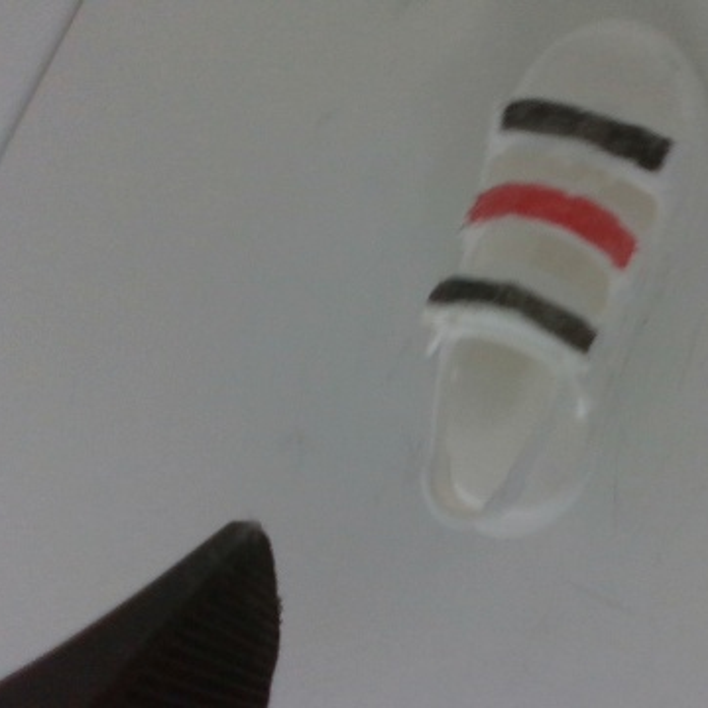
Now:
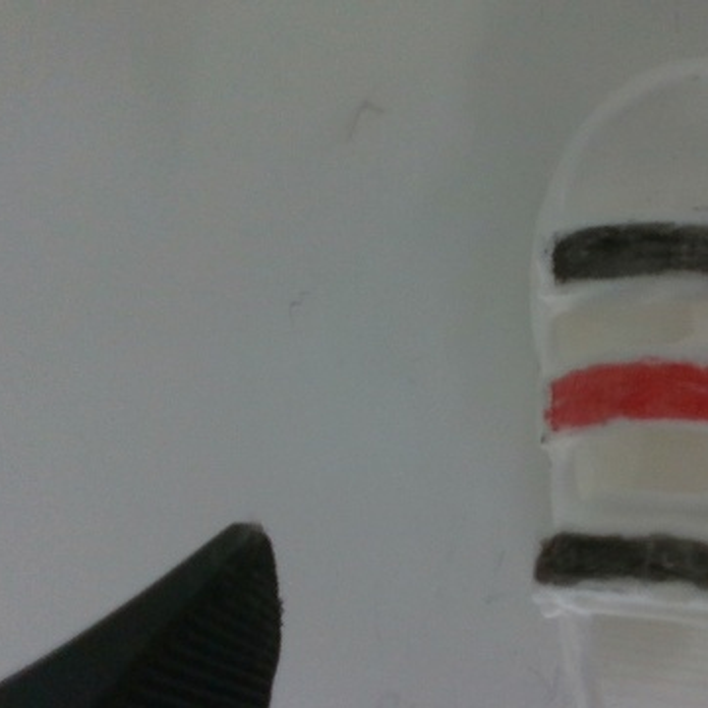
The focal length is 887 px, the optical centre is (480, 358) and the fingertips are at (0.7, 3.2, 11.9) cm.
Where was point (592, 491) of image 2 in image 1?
[481, 260]
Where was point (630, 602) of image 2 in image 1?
[481, 322]
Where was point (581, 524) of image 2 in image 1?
[466, 272]
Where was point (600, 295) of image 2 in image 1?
[526, 143]
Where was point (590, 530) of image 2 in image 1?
[473, 280]
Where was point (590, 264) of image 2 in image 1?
[526, 120]
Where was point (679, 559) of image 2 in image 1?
[517, 296]
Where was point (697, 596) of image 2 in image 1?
[522, 322]
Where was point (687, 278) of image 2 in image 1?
[580, 143]
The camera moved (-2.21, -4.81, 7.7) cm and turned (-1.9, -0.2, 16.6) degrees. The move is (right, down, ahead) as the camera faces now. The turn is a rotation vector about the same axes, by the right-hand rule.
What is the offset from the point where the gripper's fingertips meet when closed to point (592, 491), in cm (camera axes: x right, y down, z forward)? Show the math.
Match in image 1: (481, 260)
Lens distortion: small
With the camera's turn undone = (481, 260) rotated by (1.9, 0.2, -16.6) degrees = (452, 234)
Disparity in y = 234 - 491 = -257 px
Pixels from centre = 234 - 358 = -124 px
Depth = (focal length · move down - pixels from centre · move ahead) / disparity = (887 · (-4.81) - (-124) · 7.7) / (-257) = (-4266.47 - (-954.8)) / (-257) = -3311.67 / (-257) = 12.9 cm
Right of the camera = (x - centre x) · depth / focal length = (592 - 480) · 12.9 / 887 = 1.6 cm
Down from the camera = (y - centre y) · depth / focal length = (491 - 358) · 12.9 / 887 = 1.9 cm
From the fingertips = (right, down, depth) - fingertips = (1.6, 1.9, 12.9) - (0.7, 3.2, 11.9) = (0.9, -1.3, 1.0) cm
Between the fingers? maybe
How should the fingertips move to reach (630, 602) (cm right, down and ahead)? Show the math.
Match in image 1: (481, 322)
Lens distortion: small
With the camera's turn undone = (481, 322) rotated by (1.9, 0.2, -16.6) degrees = (469, 294)
Disparity in y = 294 - 602 = -308 px
Pixels from centre = 294 - 358 = -64 px
Depth = (focal length · move down - pixels from centre · move ahead) / disparity = (887 · (-4.81) - (-64) · 7.7) / (-308) = (-4266.47 - (-492.8)) / (-308) = -3773.67 / (-308) = 12.3 cm
Right of the camera = (x - centre x) · depth / focal length = (630 - 480) · 12.3 / 887 = 2.1 cm
Down from the camera = (y - centre y) · depth / focal length = (602 - 358) · 12.3 / 887 = 3.4 cm
From the fingertips = (right, down, depth) - fingertips = (2.1, 3.4, 12.3) - (0.7, 3.2, 11.9) = (1.4, 0.2, 0.4) cm
Between the fingers? yes
